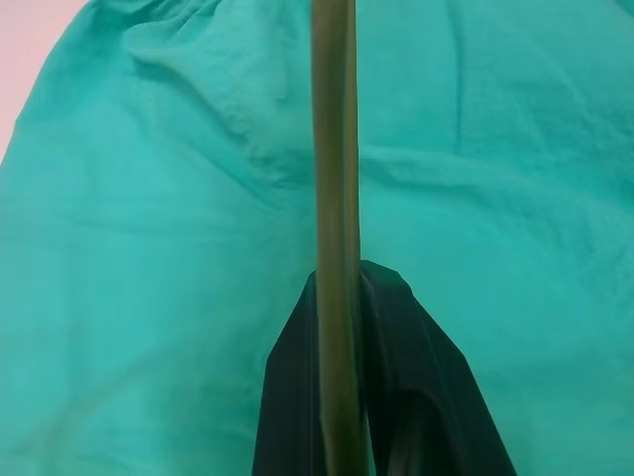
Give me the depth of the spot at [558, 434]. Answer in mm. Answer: 118 mm
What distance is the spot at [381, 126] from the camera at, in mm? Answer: 161 mm
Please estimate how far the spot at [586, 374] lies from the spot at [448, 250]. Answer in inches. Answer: 2.3 in
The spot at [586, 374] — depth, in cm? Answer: 12.3 cm
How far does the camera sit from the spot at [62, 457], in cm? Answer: 14.4 cm
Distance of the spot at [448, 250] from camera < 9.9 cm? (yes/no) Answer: No
